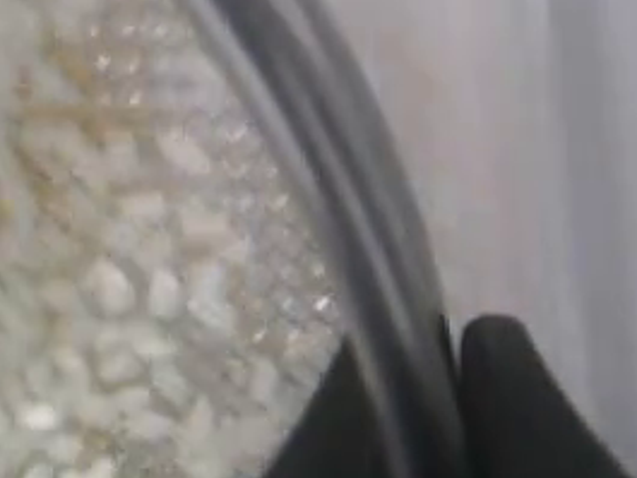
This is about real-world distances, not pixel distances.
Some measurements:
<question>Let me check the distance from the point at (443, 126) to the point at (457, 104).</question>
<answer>4 mm</answer>
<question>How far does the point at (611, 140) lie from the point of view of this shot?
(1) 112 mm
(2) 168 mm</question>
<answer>(2)</answer>
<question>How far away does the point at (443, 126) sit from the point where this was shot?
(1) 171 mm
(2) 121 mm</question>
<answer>(1)</answer>
